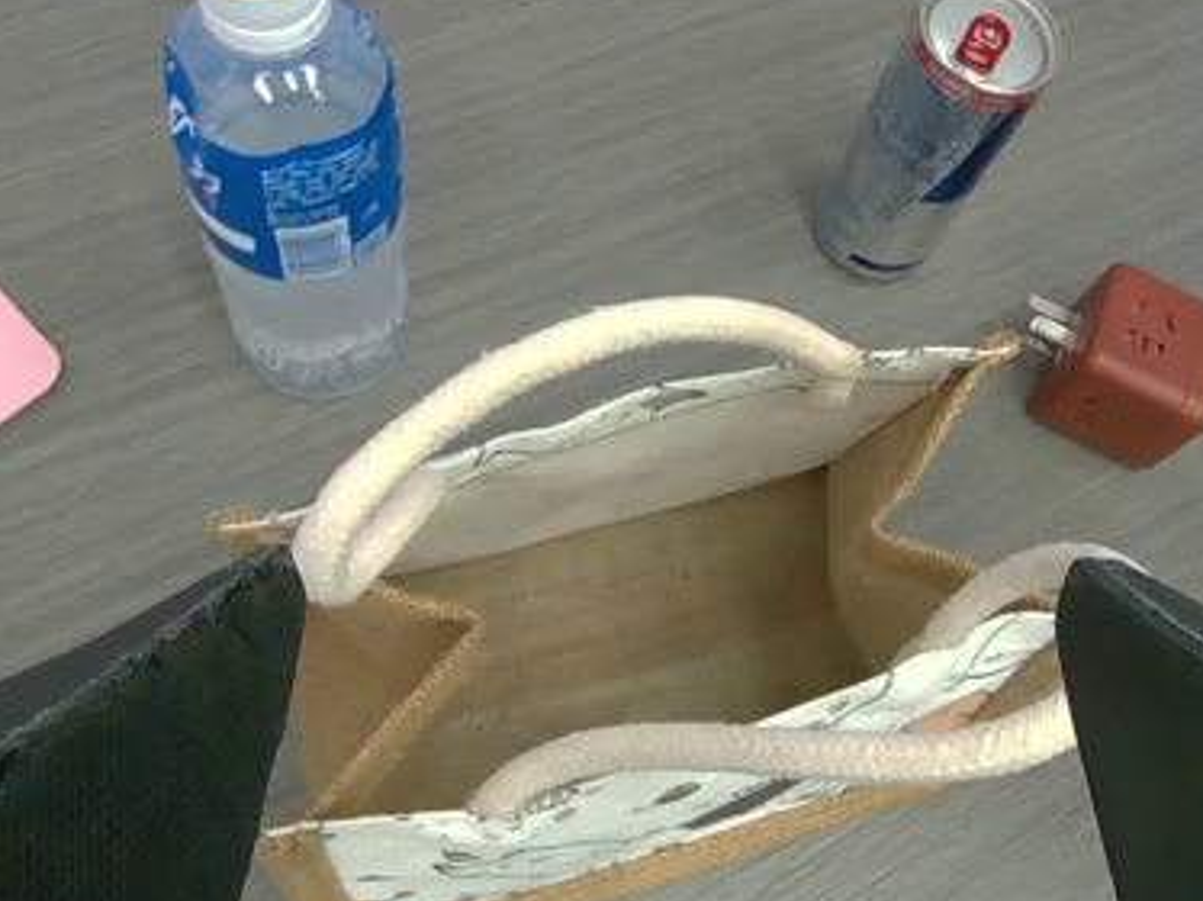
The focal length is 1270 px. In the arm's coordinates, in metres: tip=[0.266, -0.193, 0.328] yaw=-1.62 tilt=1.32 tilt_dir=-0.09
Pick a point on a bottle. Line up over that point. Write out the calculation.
Bottle: at (284, 130)
Spot straight below the gripper: (590, 770)
Offset right in the picture ~ -0.085 m
Offset up in the picture ~ 0.162 m
Picture right, in the arm's axes = (cos(yaw), sin(yaw)) = (cos(-1.62), sin(-1.62)) = (-0.049, -0.999)
Picture up, in the arm's axes = (-sin(yaw), cos(yaw)) = (0.999, -0.049)
Move = offset right * picture right + offset up * picture up = -0.085 * (-0.049, -0.999) + 0.162 * (0.999, -0.049) = (0.166, 0.077) m
Target = tip + move = (0.266, -0.193) + (0.166, 0.077) = (0.432, -0.116) m
Length of the move = sqrt(0.166**2 + 0.077**2) = 0.183 m
Lined up before moving (within 0.02 m)? 0.183 >= 0.02, so no
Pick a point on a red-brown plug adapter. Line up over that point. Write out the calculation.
Red-brown plug adapter: at (1143, 355)
Spot straight below the gripper: (590, 770)
Offset right in the picture ~ 0.215 m
Offset up in the picture ~ 0.184 m
Picture right, in the arm's axes = (cos(yaw), sin(yaw)) = (cos(-1.62), sin(-1.62)) = (-0.049, -0.999)
Picture up, in the arm's axes = (-sin(yaw), cos(yaw)) = (0.999, -0.049)
Move = offset right * picture right + offset up * picture up = 0.215 * (-0.049, -0.999) + 0.184 * (0.999, -0.049) = (0.173, -0.224) m
Target = tip + move = (0.266, -0.193) + (0.173, -0.224) = (0.439, -0.417) m
Length of the move = sqrt(0.173**2 + (-0.224)**2) = 0.283 m
Lined up before moving (within 0.02 m)? 0.283 >= 0.02, so no
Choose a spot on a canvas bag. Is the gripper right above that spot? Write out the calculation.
Canvas bag: at (564, 616)
Spot straight below the gripper: (590, 770)
Offset right in the picture ~ 0.004 m
Offset up in the picture ~ 0.085 m
Picture right, in the arm's axes = (cos(yaw), sin(yaw)) = (cos(-1.62), sin(-1.62)) = (-0.049, -0.999)
Picture up, in the arm's axes = (-sin(yaw), cos(yaw)) = (0.999, -0.049)
Move = offset right * picture right + offset up * picture up = 0.004 * (-0.049, -0.999) + 0.085 * (0.999, -0.049) = (0.085, -0.008) m
Target = tip + move = (0.266, -0.193) + (0.085, -0.008) = (0.351, -0.201) m
Length of the move = sqrt(0.085**2 + (-0.008)**2) = 0.085 m
Lined up (within 0.02 m)? 0.085 >= 0.02, so no
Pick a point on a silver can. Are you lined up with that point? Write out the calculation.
Silver can: at (979, 59)
Spot straight below the gripper: (590, 770)
Offset right in the picture ~ 0.125 m
Offset up in the picture ~ 0.246 m
Picture right, in the arm's axes = (cos(yaw), sin(yaw)) = (cos(-1.62), sin(-1.62)) = (-0.049, -0.999)
Picture up, in the arm's axes = (-sin(yaw), cos(yaw)) = (0.999, -0.049)
Move = offset right * picture right + offset up * picture up = 0.125 * (-0.049, -0.999) + 0.246 * (0.999, -0.049) = (0.240, -0.137) m
Target = tip + move = (0.266, -0.193) + (0.240, -0.137) = (0.506, -0.330) m
Length of the move = sqrt(0.240**2 + (-0.137)**2) = 0.276 m
Lined up (within 0.02 m)? 0.276 >= 0.02, so no
